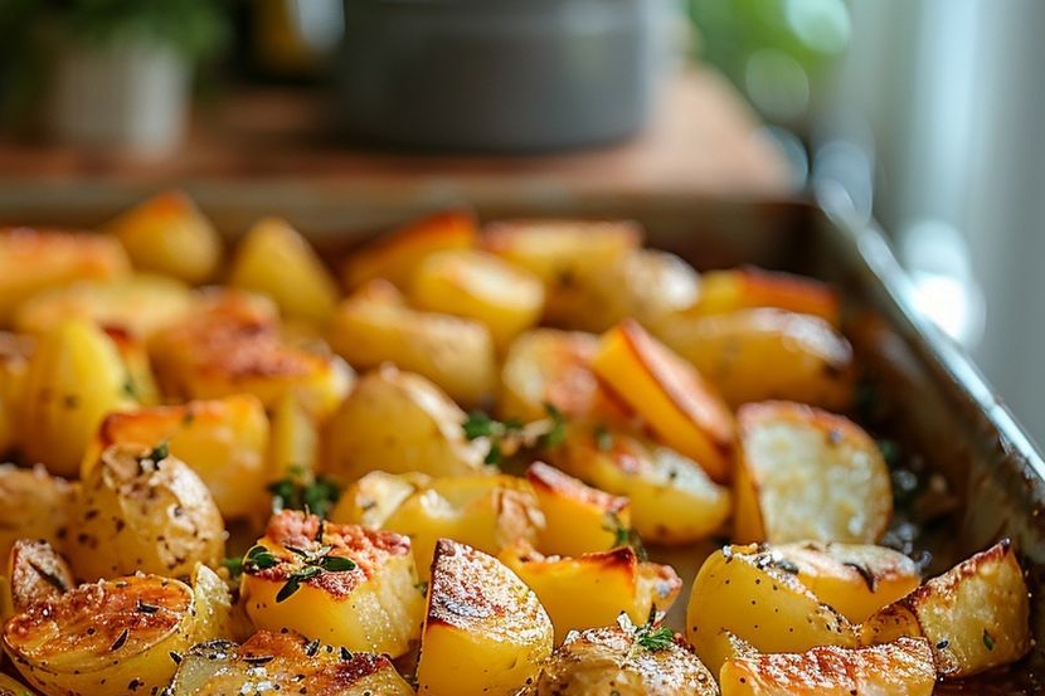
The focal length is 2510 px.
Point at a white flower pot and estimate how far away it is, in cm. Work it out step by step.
Pixel: (121, 97)
Endpoints: (50, 96), (189, 100)
Apparent size = √((189 - 50)² + (100 - 96)²) = 139 px
Real size ≈ 9.0 cm
Depth = focal length × real size / apparent size = 2510 × 9.0 / 139 = 162.5 cm
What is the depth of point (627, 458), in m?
1.107
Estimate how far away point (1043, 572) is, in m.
0.992
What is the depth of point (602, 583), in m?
0.996
